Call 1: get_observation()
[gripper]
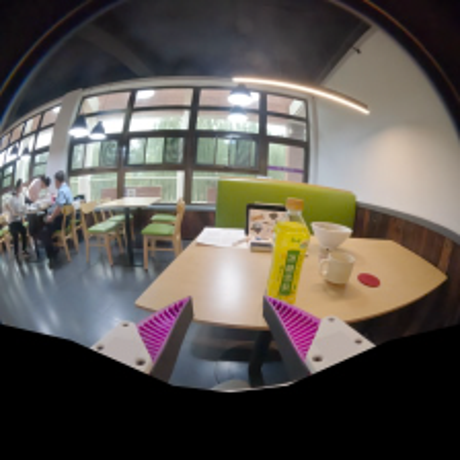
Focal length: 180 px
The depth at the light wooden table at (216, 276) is 0.47 metres.
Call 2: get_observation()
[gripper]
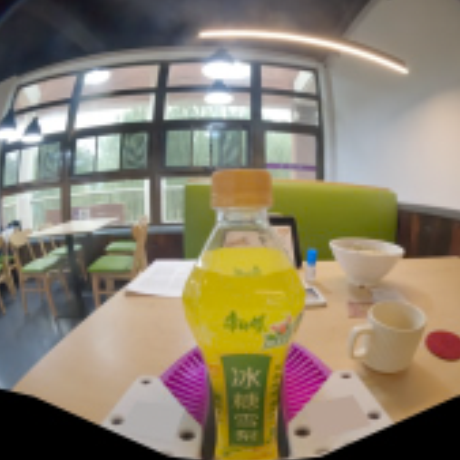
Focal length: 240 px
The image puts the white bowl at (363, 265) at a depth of 0.47 metres.
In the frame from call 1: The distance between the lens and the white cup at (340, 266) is 0.41 metres.
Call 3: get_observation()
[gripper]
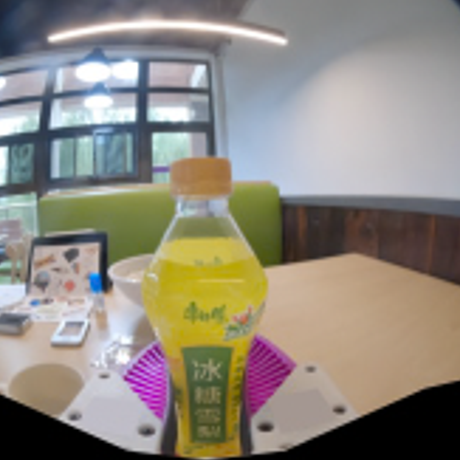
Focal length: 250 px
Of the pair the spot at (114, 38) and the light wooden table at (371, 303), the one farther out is the spot at (114, 38).
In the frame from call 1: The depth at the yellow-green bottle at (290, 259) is 0.32 metres.
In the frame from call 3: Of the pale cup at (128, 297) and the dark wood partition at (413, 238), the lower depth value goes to the pale cup.
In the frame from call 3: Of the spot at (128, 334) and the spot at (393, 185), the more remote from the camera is the spot at (393, 185).
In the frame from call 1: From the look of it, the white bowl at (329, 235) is 0.66 metres from the camera.
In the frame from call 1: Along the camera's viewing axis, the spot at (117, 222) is 2.12 metres out.
